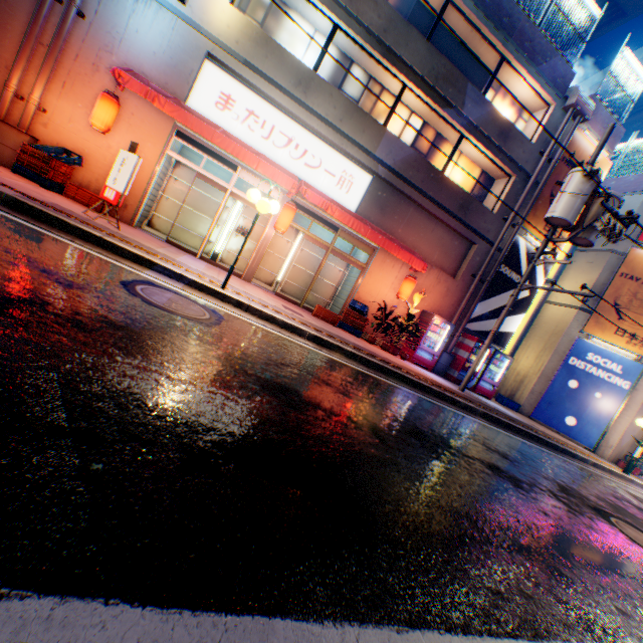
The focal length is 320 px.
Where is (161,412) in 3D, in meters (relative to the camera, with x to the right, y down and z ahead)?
(-1.00, 0.56, 2.00)

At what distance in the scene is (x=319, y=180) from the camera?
35.8 feet

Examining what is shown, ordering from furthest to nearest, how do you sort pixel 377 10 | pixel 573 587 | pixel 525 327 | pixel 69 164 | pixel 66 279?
pixel 525 327 > pixel 377 10 > pixel 69 164 > pixel 66 279 > pixel 573 587

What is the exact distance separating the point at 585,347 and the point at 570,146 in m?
8.72

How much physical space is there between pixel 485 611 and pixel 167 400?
2.22 m

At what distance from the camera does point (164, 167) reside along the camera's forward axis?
10156mm

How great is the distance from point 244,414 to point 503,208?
14087 millimetres

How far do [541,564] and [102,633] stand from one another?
306 centimetres

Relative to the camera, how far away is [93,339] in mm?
2459

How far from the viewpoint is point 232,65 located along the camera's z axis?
927 cm

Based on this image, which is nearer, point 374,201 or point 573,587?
point 573,587

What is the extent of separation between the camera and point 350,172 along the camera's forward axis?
1112 centimetres

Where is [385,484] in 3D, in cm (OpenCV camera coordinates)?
(50, 129, 253)

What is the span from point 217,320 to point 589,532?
18.2 ft

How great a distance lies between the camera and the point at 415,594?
160cm

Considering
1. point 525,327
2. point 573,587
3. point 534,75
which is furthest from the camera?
point 525,327

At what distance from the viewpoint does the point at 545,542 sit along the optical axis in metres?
3.00

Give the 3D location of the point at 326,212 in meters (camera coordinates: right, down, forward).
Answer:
(0.15, -3.73, 10.99)

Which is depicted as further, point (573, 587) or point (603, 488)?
point (603, 488)

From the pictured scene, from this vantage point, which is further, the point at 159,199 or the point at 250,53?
the point at 159,199

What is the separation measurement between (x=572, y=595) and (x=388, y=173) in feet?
37.6

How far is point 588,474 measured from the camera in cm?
873

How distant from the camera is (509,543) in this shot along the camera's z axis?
263 centimetres
